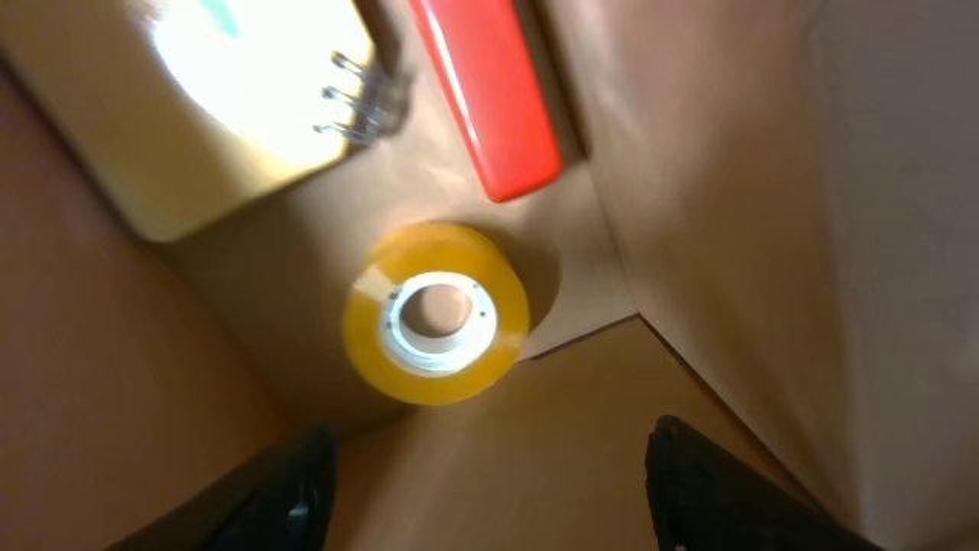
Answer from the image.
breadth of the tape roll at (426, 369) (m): 0.056
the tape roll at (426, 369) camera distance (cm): 15.8
